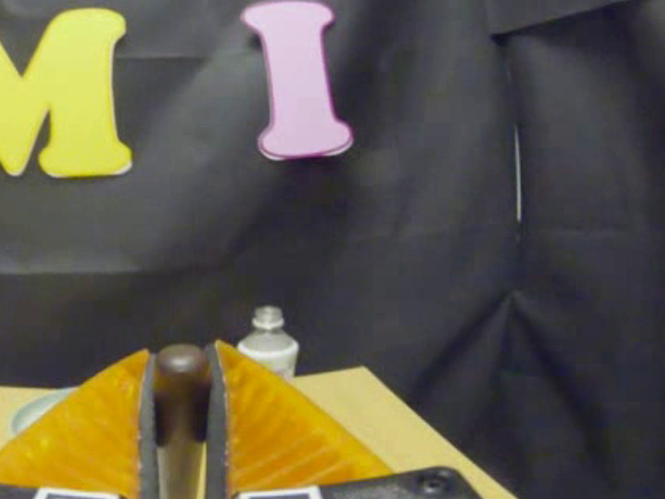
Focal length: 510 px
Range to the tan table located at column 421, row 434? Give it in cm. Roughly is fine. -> 62 centimetres
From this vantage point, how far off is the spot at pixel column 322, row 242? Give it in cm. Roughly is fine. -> 92 centimetres
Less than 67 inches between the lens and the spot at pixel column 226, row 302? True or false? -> true
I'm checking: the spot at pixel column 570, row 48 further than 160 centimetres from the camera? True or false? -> false
